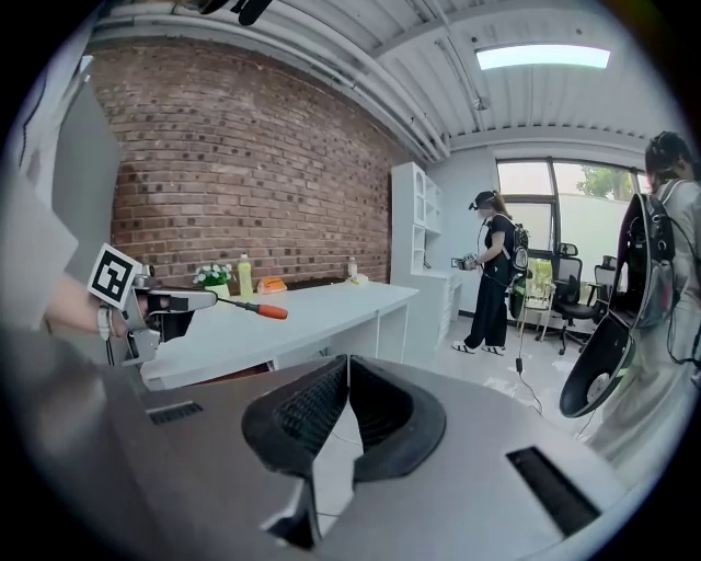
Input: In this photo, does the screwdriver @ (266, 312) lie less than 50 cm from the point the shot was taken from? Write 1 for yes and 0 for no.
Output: 1
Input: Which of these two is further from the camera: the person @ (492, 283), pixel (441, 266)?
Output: pixel (441, 266)
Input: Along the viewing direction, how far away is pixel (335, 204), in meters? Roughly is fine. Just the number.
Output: 1.25
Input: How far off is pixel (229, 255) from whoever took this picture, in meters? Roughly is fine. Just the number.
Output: 0.78
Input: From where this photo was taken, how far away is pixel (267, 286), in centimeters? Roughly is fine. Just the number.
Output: 86
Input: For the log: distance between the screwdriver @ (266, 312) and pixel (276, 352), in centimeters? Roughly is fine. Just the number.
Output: 21
